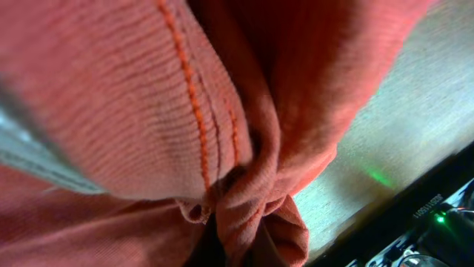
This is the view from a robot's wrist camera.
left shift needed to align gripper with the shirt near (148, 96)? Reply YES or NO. YES
